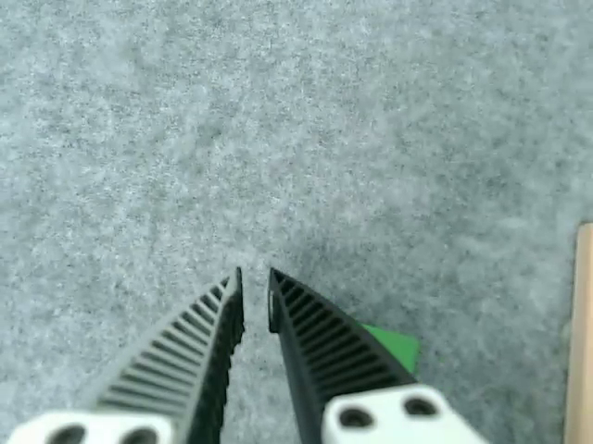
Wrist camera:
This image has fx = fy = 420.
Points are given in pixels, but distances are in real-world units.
Point <94, 115> and point <198, 376> sit about 0.15 m from each other.
Looking at point <94, 115> and point <143, 418>, the one further back is point <94, 115>.
The image puts point <201, 212> at a depth of 0.18 m.
Of point <482, 423> and point <83, 22>, the lower depth value goes to point <482, 423>.
The segment joining point <143, 418> and point <83, 22> has a length of 0.19 m.
From the viewpoint of this photo, point <198, 376> is 0.09 m away.
